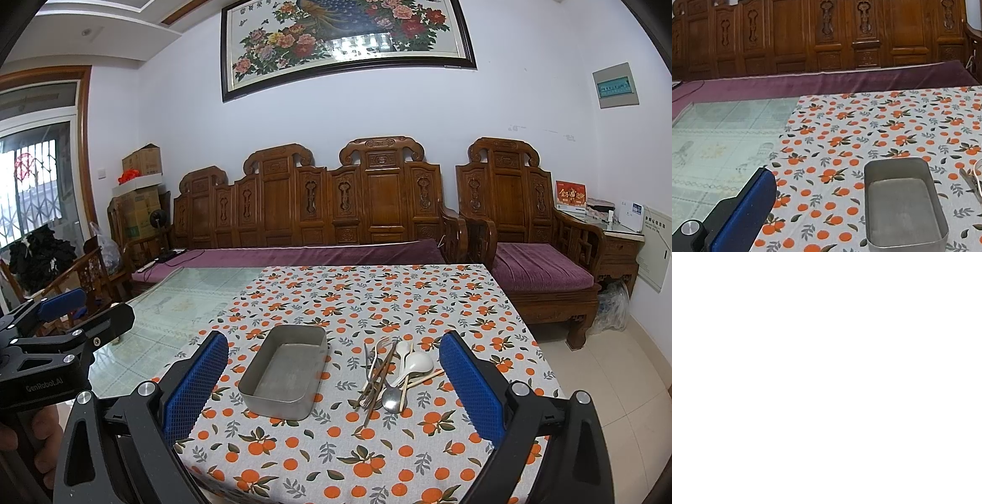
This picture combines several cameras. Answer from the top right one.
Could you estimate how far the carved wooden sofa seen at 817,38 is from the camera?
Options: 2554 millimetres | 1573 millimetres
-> 1573 millimetres
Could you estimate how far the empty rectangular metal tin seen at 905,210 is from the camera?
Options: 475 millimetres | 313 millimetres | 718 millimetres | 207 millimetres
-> 475 millimetres
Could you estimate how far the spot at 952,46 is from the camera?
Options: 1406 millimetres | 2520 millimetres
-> 1406 millimetres
